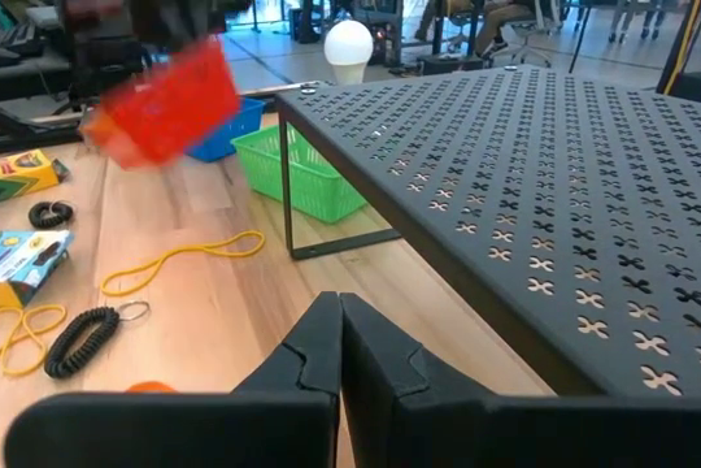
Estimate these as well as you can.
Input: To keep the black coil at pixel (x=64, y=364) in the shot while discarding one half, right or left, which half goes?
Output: Right
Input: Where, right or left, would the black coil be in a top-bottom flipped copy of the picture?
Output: Left
